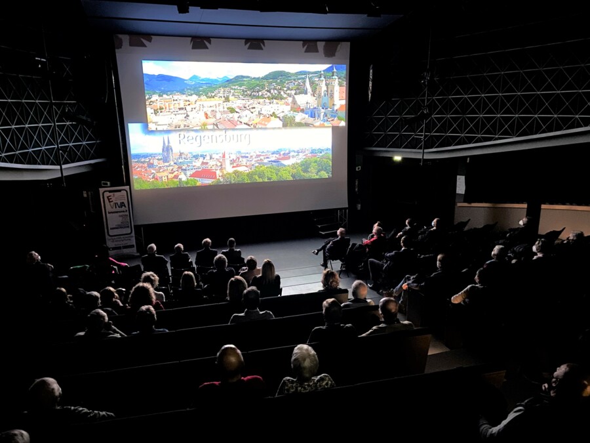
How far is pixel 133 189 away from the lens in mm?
9453

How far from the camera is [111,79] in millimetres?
8820

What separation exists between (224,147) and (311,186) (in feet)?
8.33

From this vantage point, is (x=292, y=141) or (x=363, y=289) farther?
(x=292, y=141)

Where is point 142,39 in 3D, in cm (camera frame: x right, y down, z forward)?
(-328, -391, 883)

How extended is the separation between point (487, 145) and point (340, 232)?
11.8 feet

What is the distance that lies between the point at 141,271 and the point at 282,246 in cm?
433

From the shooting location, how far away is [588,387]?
2389mm

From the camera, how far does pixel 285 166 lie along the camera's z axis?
415 inches

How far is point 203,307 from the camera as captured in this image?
4.64 m

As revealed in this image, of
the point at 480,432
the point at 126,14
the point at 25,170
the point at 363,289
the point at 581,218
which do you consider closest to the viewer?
the point at 480,432

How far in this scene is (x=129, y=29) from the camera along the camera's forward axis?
850 cm

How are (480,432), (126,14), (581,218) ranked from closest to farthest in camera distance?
(480,432), (126,14), (581,218)

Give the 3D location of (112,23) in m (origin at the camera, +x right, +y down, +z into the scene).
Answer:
(-3.63, -3.92, 8.14)

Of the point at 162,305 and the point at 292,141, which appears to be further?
the point at 292,141

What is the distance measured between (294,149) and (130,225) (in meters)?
4.36

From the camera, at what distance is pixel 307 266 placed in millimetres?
8836

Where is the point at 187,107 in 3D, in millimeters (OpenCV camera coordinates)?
(-2475, -2603, 9406)

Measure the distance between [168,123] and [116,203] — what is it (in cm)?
213

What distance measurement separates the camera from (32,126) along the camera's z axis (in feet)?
24.2

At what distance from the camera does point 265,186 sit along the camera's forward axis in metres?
10.5

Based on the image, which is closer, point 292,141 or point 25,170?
point 25,170

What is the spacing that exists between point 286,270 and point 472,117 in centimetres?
526
